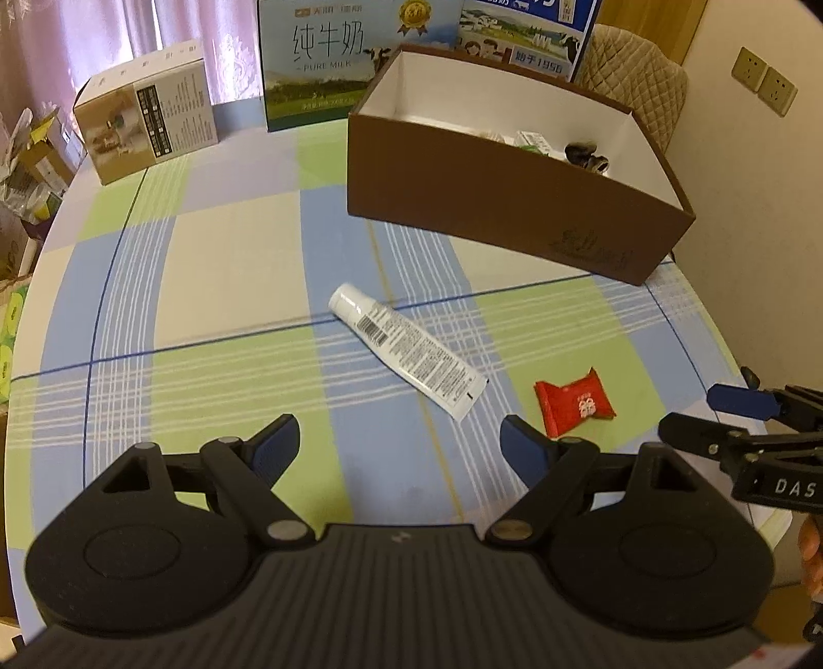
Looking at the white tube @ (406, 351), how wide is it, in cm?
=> I'd put it at 4.1 cm.
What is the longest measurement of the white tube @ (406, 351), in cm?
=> 14.0 cm, roughly.
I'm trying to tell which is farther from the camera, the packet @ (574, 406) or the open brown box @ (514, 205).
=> The open brown box is further away.
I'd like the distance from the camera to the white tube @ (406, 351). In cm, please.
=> The camera is 29.8 cm from the white tube @ (406, 351).
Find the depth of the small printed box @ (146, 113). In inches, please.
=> It's roughly 13.4 in from the lens.
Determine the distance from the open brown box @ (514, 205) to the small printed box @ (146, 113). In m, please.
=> I get 0.446 m.
